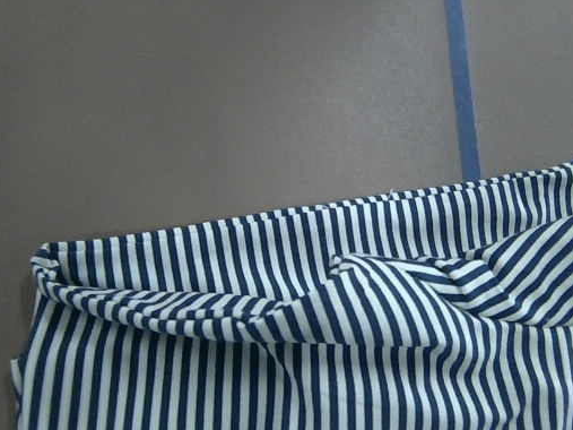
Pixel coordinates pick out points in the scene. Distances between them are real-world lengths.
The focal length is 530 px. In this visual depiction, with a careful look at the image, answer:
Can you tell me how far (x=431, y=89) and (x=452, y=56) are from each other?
2.6cm

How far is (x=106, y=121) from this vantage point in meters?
0.237

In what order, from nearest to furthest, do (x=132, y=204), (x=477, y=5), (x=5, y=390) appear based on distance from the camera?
(x=5, y=390) < (x=132, y=204) < (x=477, y=5)

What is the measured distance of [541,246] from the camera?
0.782 feet

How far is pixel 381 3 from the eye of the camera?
0.921 feet

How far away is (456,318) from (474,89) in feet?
0.409

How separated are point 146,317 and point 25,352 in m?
0.048

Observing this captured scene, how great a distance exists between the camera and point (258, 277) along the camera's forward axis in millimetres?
222

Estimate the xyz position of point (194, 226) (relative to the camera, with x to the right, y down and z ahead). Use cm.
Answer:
(-3.9, 0.5, 22.4)

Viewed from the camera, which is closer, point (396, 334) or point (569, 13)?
point (396, 334)

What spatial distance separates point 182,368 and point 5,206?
0.099m

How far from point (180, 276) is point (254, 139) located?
2.87 inches

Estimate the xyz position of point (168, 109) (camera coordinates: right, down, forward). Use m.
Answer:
(-0.054, -0.049, 0.244)

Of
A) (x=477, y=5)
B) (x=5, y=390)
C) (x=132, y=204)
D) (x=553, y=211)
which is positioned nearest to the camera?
(x=5, y=390)

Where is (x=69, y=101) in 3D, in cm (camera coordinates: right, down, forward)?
(-9.7, -5.1, 23.8)

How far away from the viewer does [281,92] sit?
0.839 feet

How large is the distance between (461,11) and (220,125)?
15.1cm

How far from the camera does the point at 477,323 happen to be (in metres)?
0.224

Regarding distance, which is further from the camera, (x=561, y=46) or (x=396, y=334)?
(x=561, y=46)

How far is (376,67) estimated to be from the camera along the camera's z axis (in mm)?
268

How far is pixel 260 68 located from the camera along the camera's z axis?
0.258m

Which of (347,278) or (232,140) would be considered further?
(232,140)

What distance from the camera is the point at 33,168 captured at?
0.741 feet
